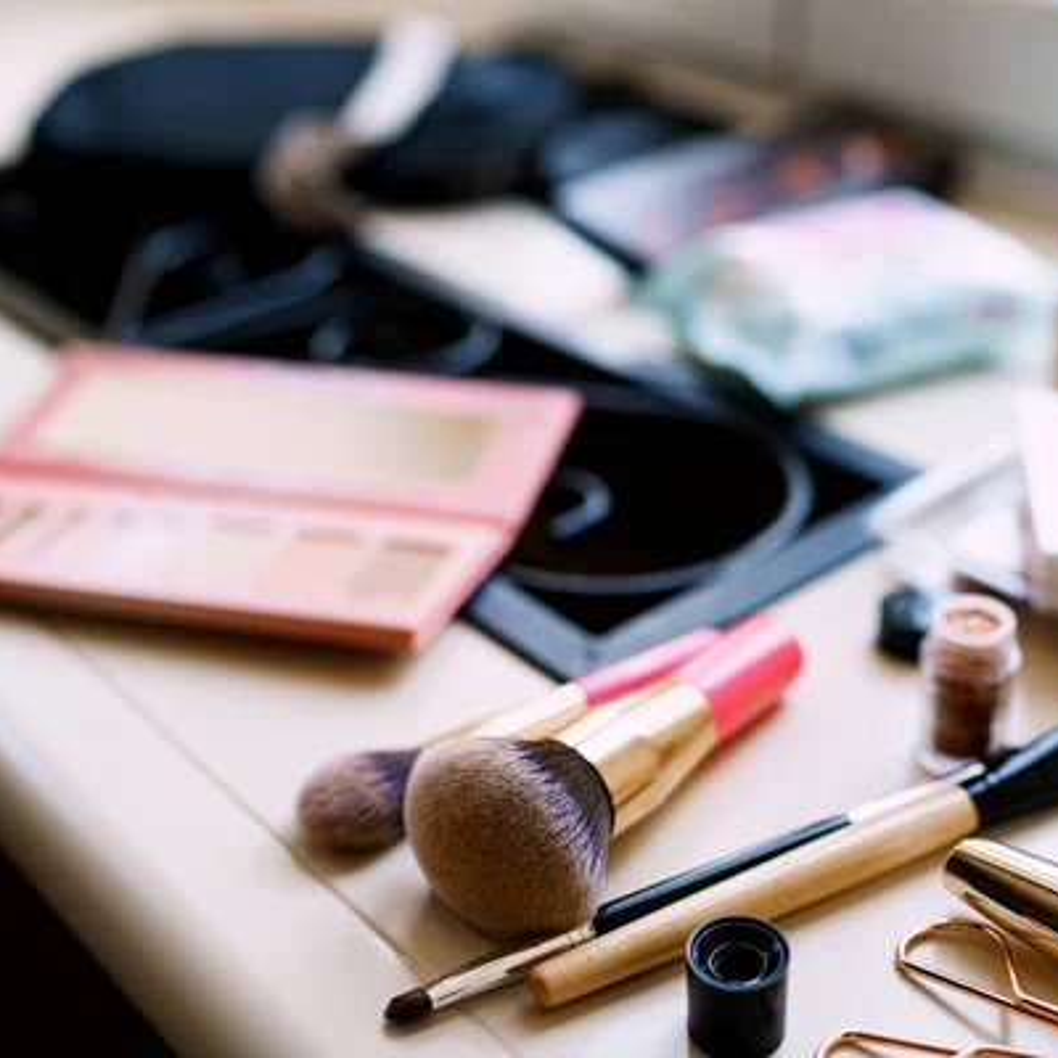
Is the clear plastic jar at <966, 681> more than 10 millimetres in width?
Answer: Yes.
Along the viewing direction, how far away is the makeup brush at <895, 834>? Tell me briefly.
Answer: Estimated at 503 millimetres.
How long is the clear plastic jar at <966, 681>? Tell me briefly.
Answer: Around 41 millimetres, longest side.
